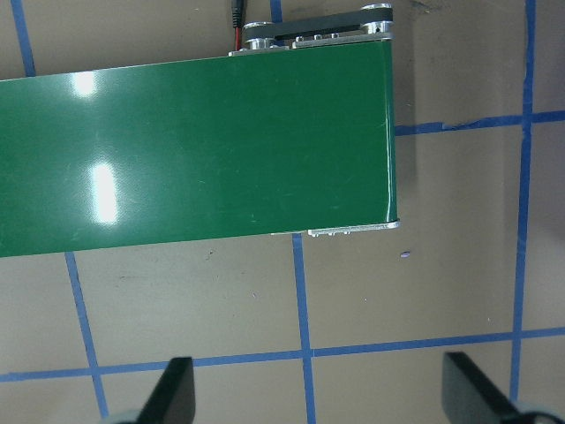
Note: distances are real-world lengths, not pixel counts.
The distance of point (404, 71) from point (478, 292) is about 0.248 m.
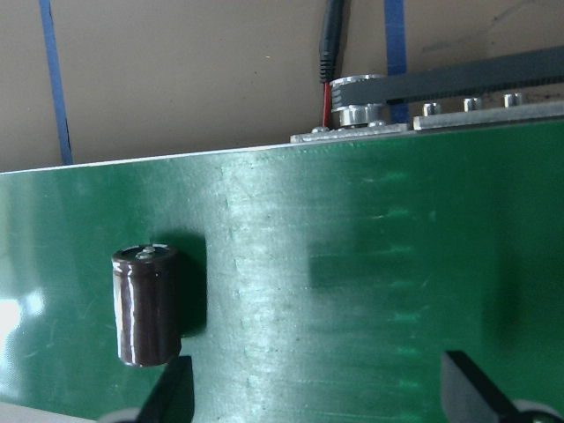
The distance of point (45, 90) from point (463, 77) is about 0.289 m.
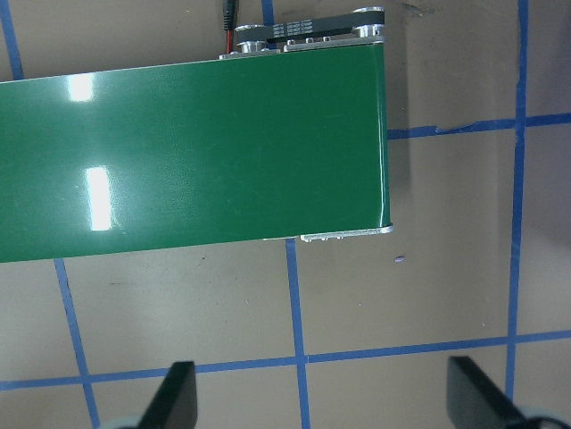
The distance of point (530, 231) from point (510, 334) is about 0.119 m.
